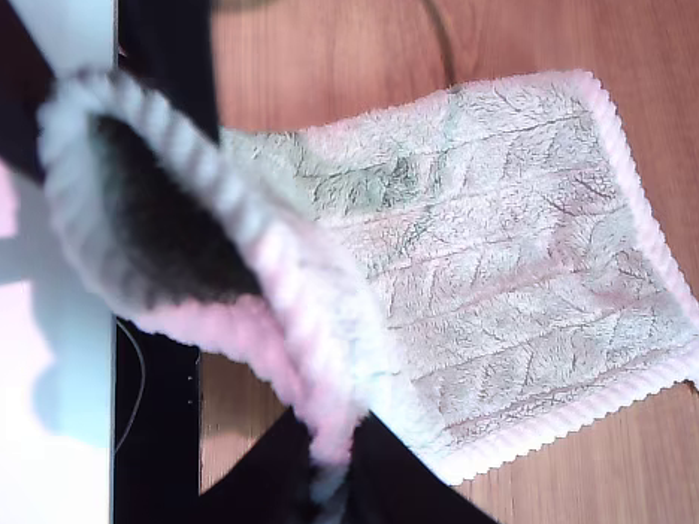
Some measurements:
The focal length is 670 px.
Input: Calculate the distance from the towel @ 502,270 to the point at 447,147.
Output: Roughly 0.053 m in a straight line.
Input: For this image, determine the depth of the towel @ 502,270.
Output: 0.268 m, roughly.
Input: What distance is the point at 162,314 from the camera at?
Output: About 0.124 m from the camera.
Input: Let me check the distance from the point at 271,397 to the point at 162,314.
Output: I'd say 0.135 m.
